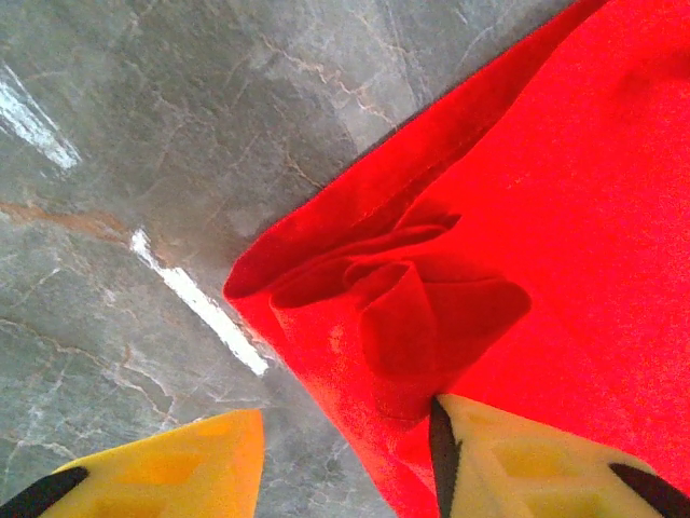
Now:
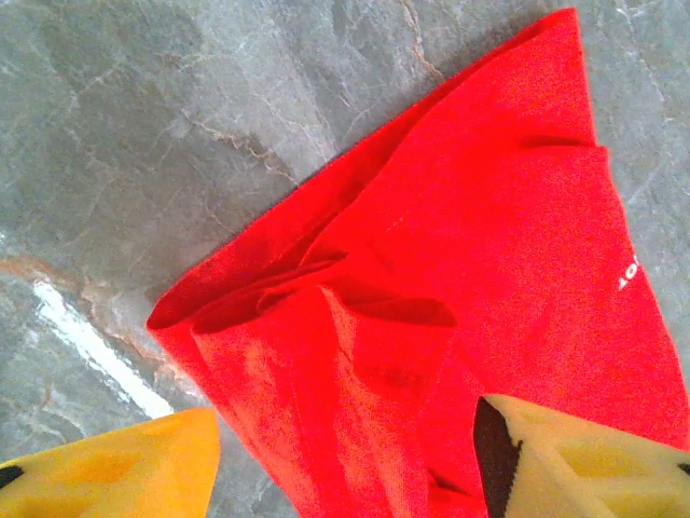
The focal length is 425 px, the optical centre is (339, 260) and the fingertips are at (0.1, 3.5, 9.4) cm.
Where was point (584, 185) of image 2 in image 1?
out of view
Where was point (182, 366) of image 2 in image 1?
[261, 331]
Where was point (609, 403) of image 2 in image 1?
out of view
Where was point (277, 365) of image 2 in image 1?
[361, 346]
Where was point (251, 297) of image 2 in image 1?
[337, 265]
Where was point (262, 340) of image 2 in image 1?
[346, 318]
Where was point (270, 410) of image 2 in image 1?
[351, 390]
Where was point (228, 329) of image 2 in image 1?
[310, 305]
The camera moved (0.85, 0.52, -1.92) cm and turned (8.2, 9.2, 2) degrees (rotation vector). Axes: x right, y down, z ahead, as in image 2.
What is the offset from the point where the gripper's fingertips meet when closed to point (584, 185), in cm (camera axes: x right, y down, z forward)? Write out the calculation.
Same point in image 1: out of view, so can't triangulate
Estimated depth ≈ 15.8 cm
Right of the camera = (x - centre x) × depth / focal length = (584 - 339) × 15.8 / 425 = 9.1 cm
Down from the camera = (y - centre y) × depth / focal length = (185 - 260) × 15.8 / 425 = -2.8 cm
From the fingertips = (right, down, depth) - fingertips = (9.1, -2.8, 15.8) - (0.1, 3.5, 9.4) = (9.0, -6.3, 6.4) cm
If I closed now, would that point be between the fingertips? no
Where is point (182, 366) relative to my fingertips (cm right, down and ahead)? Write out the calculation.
Same point in image 1: (261, 331)
Lens distortion: small
Without the rotation = (261, 331) rotated by (-8.2, -9.2, -2) degrees = (187, 405)
Disparity in y = 405 - 366 = 39 px
Pixels from centre = 405 - 260 = 145 px
Depth = (focal length × move down - pixels from centre × move ahead) / disparity = (425 × 0.52 - 145 × (-1.92)) / 39 = (221 - (-278.4)) / 39 = 499.4 / 39 = 12.8 cm
Right of the camera = (x - centre x) × depth / focal length = (182 - 339) × 12.8 / 425 = -4.7 cm
Down from the camera = (y - centre y) × depth / focal length = (366 - 260) × 12.8 / 425 = 3.2 cm
From the fingertips = (right, down, depth) - fingertips = (-4.7, 3.2, 12.8) - (0.1, 3.5, 9.4) = (-4.8, -0.3, 3.4) cm
If I closed now, would that point be between the fingertips? no
